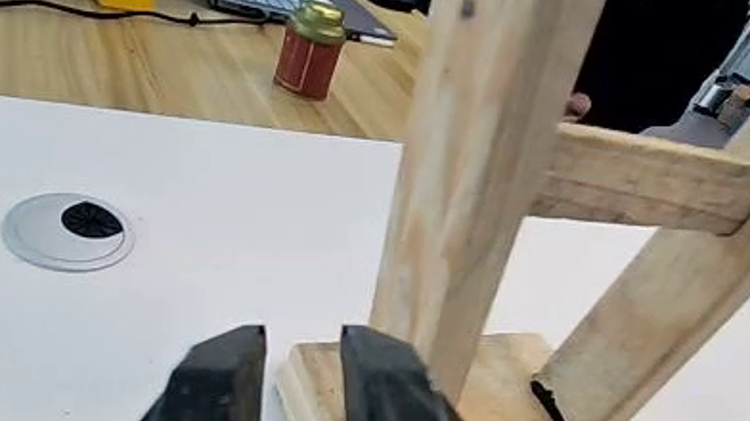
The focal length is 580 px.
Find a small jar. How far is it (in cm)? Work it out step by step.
Location: (316, 35)
Endpoints: (296, 92), (325, 1)
Apparent size = sqrt((325 - 296)**2 + (92 - 1)**2) = 96 px
Physical size ~ 8.3 cm
Distance = focal length * physical size / apparent size = 580 * 8.3 / 96 = 50.1 cm
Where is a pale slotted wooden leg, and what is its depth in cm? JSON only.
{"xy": [685, 284], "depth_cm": 20.7}
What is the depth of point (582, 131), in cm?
15.2
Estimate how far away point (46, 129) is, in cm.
35.1
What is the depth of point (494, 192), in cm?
13.2
